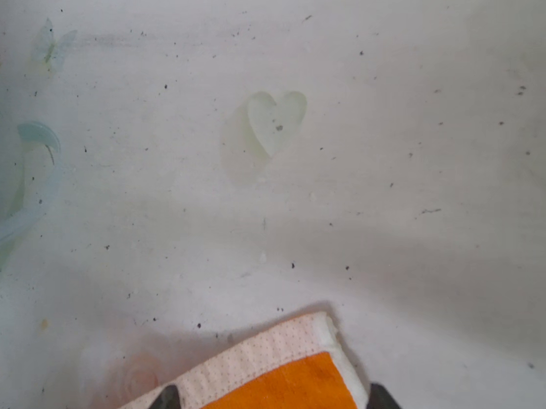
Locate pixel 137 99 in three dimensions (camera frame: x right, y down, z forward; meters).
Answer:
(-0.087, -0.062, 0.212)

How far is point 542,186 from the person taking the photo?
0.13 metres

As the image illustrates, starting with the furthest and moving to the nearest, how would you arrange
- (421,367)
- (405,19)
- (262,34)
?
(262,34), (405,19), (421,367)

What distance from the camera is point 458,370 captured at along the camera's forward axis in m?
0.13

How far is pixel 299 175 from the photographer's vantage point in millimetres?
166

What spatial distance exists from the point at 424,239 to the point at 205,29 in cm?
16.5

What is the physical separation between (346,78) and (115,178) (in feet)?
0.49

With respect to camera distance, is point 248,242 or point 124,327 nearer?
point 248,242

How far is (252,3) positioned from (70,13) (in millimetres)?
151

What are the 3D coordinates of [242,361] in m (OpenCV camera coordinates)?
(-0.015, 0.073, 0.160)

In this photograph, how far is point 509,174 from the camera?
0.13 m

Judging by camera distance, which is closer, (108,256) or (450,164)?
(450,164)

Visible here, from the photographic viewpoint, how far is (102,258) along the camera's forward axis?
0.20 metres

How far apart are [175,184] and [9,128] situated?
16.8 centimetres

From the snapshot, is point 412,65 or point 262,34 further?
point 262,34

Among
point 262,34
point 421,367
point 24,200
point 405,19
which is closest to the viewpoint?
point 421,367

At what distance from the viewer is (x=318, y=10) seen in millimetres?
175

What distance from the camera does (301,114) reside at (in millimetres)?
170

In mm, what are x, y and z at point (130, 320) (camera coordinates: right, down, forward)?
(-84, 64, 191)

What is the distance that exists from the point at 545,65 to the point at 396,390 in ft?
0.46

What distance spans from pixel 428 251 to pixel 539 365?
53 millimetres

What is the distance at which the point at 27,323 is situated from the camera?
8.72 inches

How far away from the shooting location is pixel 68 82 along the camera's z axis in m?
0.24
